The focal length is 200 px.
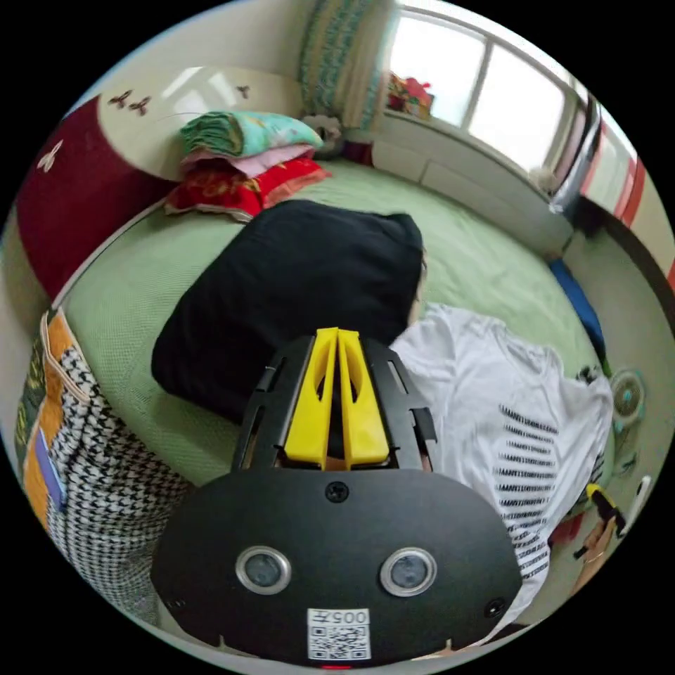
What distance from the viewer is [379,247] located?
0.793ft

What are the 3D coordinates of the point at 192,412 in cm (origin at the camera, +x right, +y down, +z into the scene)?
(-18.2, 8.5, 19.4)

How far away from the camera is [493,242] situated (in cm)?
70.4

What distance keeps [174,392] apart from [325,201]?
2.090 feet

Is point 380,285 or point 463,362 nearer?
point 380,285

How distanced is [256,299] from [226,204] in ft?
1.402

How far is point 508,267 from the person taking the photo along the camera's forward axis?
57.6cm

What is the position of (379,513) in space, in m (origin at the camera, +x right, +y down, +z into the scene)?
(0.010, 0.046, 0.042)

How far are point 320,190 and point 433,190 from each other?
868mm

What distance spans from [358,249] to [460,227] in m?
0.747

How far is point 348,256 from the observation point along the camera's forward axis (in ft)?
0.738

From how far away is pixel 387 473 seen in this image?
5.1cm

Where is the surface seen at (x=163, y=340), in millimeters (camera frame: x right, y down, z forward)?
(-189, -3, 161)

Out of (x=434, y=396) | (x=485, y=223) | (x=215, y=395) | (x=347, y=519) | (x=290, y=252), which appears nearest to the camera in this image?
(x=347, y=519)

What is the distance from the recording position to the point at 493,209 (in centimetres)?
89.0

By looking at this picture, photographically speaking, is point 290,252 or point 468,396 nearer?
point 290,252

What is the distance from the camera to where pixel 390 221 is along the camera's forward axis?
0.909 ft

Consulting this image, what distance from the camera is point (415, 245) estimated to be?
0.253 metres

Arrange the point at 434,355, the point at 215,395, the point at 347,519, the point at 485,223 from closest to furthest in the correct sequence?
the point at 347,519 < the point at 215,395 < the point at 434,355 < the point at 485,223

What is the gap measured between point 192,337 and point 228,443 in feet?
0.411

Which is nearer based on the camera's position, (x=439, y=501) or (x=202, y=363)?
(x=439, y=501)

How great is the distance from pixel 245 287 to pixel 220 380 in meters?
0.096

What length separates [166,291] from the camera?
258mm
